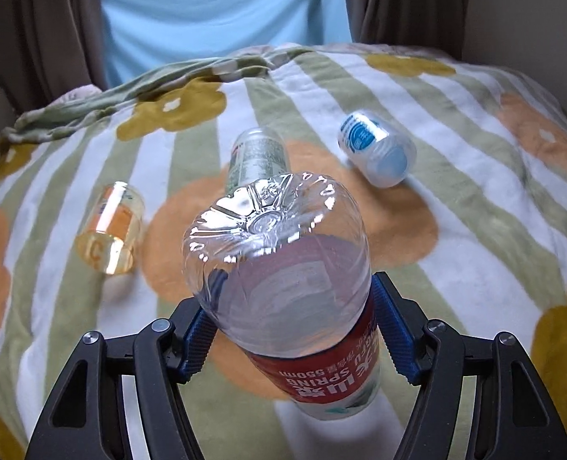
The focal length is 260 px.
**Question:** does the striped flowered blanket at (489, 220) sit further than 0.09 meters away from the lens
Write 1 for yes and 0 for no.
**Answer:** 1

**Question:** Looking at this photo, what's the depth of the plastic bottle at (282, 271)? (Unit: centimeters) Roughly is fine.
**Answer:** roughly 7 centimeters

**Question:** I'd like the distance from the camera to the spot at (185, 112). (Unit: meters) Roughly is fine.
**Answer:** roughly 0.43 meters

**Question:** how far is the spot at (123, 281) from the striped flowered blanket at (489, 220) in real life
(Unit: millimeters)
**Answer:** roughly 357 millimeters

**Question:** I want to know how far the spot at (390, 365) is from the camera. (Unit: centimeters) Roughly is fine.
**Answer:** roughly 14 centimeters

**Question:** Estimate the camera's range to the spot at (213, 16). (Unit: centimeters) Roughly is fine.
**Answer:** roughly 67 centimeters

